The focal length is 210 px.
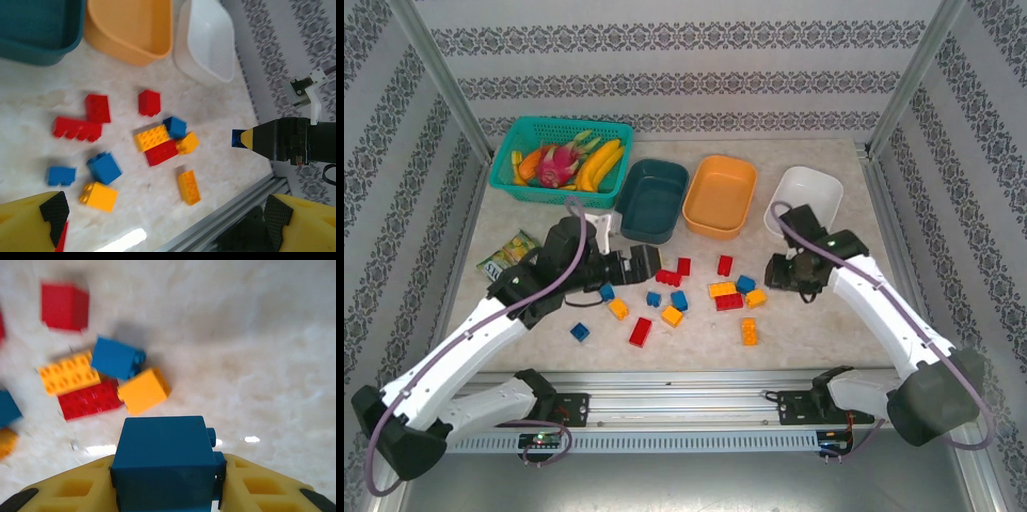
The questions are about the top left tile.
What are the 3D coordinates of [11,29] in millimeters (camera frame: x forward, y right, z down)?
(290, -218, -140)

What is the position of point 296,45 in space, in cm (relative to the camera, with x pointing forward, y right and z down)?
(63.6, 41.1, -25.7)

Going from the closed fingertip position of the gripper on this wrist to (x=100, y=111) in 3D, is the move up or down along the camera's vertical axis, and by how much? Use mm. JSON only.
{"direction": "up", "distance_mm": 61}

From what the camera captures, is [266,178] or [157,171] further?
[266,178]

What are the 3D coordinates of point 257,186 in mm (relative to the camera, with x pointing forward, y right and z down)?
(607, 275, 174)

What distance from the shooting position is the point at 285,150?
29.0 centimetres

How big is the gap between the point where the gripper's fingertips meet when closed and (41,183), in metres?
0.246

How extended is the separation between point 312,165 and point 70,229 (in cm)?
69.6

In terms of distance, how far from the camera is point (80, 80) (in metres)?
0.338

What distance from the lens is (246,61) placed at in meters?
0.761

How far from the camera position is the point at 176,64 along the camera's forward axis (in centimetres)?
49.3

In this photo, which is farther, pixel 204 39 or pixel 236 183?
pixel 204 39

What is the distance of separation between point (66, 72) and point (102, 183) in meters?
0.185

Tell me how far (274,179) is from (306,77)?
1.672 ft

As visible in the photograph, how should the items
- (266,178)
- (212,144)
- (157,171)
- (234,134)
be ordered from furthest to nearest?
(266,178)
(212,144)
(157,171)
(234,134)

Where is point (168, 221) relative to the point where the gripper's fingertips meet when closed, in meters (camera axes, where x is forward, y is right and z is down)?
(0.285, 0.006, 0.139)

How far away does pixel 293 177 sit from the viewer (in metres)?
0.688

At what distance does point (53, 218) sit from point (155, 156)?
29.0 cm

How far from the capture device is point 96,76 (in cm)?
35.8

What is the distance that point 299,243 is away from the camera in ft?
0.233

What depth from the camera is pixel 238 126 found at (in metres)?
0.599

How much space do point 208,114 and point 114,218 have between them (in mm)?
328

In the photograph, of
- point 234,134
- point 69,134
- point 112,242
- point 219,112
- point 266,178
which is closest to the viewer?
point 69,134

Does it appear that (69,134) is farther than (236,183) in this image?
No

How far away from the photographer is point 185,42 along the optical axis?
17.44 inches

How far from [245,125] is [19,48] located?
0.575 metres

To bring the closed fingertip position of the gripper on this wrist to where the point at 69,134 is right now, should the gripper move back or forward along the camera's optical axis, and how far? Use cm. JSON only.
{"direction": "forward", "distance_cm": 19.3}
